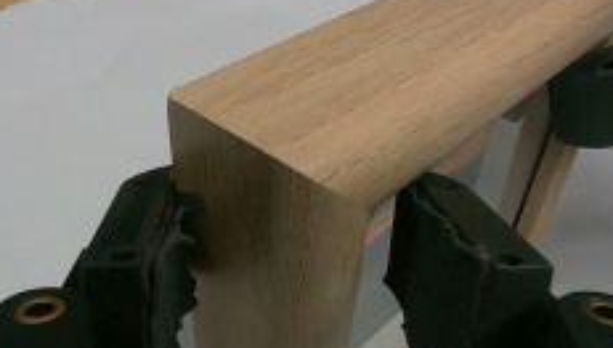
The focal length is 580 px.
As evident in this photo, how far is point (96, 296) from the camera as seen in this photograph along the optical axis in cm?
6.8

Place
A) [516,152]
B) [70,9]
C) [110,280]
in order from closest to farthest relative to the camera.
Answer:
[110,280] < [516,152] < [70,9]

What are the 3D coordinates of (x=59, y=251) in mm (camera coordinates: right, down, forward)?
(-89, 28, 197)

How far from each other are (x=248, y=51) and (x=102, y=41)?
75mm

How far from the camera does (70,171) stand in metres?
0.22

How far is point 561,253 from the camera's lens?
0.24 meters

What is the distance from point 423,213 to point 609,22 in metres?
0.08

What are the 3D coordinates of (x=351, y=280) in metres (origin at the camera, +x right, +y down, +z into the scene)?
(0.006, 0.016, 0.087)

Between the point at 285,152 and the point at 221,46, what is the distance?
0.793 feet

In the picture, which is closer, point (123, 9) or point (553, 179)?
point (553, 179)

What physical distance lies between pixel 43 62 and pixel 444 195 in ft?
0.79

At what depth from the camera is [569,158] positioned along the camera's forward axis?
0.582ft

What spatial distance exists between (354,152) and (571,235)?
8.12 inches

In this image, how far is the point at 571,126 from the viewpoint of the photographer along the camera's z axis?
0.15 metres

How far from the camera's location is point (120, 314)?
6.8 cm

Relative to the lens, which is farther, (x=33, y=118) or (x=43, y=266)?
(x=33, y=118)

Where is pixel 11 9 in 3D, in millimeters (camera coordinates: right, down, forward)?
(-157, -88, 293)

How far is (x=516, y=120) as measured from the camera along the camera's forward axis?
0.15 m

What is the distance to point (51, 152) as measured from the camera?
0.23 m

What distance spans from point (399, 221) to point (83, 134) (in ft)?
0.61

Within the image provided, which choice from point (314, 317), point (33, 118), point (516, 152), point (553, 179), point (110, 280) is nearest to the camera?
point (110, 280)

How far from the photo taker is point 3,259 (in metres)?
0.19
